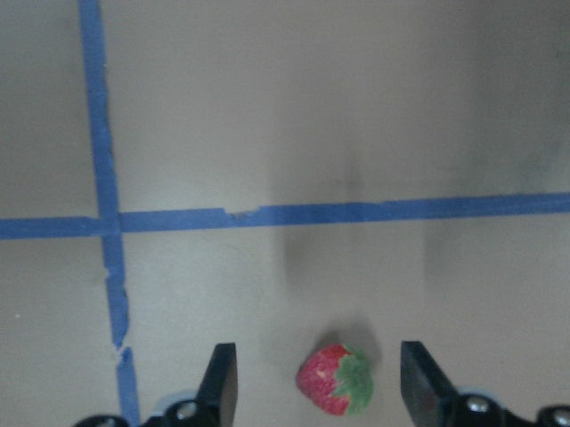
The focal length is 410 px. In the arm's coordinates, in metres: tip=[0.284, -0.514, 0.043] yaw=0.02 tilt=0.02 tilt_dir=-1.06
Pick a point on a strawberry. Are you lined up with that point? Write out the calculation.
Strawberry: at (335, 378)
Where the gripper would land: (310, 318)
Gap right in the picture ≈ 0.010 m
Gap up in the picture ≈ -0.017 m
Picture right, in the arm's axes = (cos(yaw), sin(yaw)) = (cos(0.02), sin(0.02)) = (1.000, 0.020)
Picture up, in the arm's axes = (-sin(yaw), cos(yaw)) = (-0.020, 1.000)
Move = gap right × picture right + gap up × picture up = 0.010 × (1.000, 0.020) + (-0.017) × (-0.020, 1.000) = (0.010, -0.017) m
Target = tip + move = (0.284, -0.514) + (0.010, -0.017) = (0.294, -0.531) m
Length of the move = √(0.010² + (-0.017)²) = 0.01972 m
Lined up (within 0.02 m)? 0.01972 < 0.02, so yes
